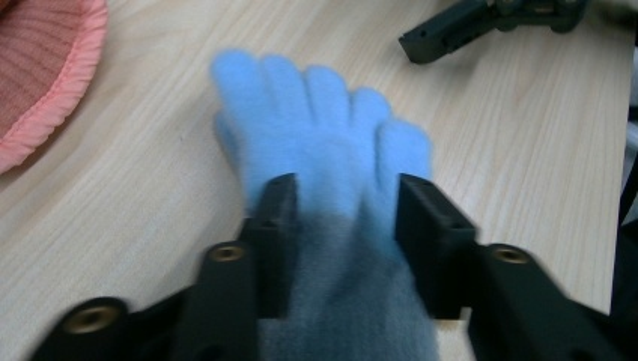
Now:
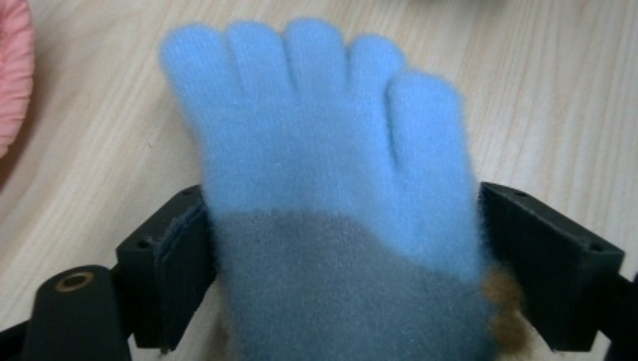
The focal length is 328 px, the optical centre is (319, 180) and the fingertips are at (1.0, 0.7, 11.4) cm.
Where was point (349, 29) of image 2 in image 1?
[352, 80]
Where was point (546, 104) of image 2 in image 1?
[487, 163]
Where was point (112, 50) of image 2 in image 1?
[159, 56]
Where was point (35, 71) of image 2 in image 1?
[99, 62]
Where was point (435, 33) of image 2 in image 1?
[415, 96]
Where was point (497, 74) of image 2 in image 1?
[455, 135]
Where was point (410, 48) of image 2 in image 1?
[395, 103]
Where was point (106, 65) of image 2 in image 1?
[152, 67]
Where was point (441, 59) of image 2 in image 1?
[417, 115]
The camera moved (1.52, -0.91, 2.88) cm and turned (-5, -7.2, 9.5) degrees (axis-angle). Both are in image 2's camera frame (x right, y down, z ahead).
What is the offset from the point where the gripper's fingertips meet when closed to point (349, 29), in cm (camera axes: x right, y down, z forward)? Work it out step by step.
In image 1: (352, 80)
Lens distortion: small
Corrected for the turn = (352, 80) rotated by (5, 7.2, -9.5) degrees = (376, 38)
Parallax in x = 376 - 349 = 27 px
Pixels from centre = 376 - 319 = 57 px
Depth = (focal length * move right - pixels from centre * move ahead) / parallax = (328 * 1.52 - 57 * 2.88) / 27 = (498.56 - 164.16) / 27 = 334.4 / 27 = 12.4 cm
Right of the camera = (x - centre x) * depth / focal length = (349 - 319) * 12.4 / 328 = 1.1 cm
Down from the camera = (y - centre y) * depth / focal length = (29 - 180) * 12.4 / 328 = -5.7 cm
From the fingertips = (right, down, depth) - fingertips = (1.1, -5.7, 12.4) - (1.0, 0.7, 11.4) = (0.1, -6.4, 1.0) cm
Would the fingertips close on that exact spot? no
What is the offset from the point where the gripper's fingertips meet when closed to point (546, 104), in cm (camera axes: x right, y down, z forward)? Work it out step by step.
In image 1: (487, 163)
Lens distortion: small
Corrected for the turn = (487, 163) rotated by (5, 7.2, -9.5) degrees = (537, 98)
Parallax in x = 537 - 546 = -9 px, too small to triangulate
Estimated depth: about 11.9 cm
Right of the camera: about 8.4 cm
Down from the camera: about -2.8 cm
From the fingertips = (right, down, depth) - fingertips = (8.4, -2.8, 11.9) - (1.0, 0.7, 11.4) = (7.4, -3.5, 0.5) cm
Would the fingertips close on that exact spot? no
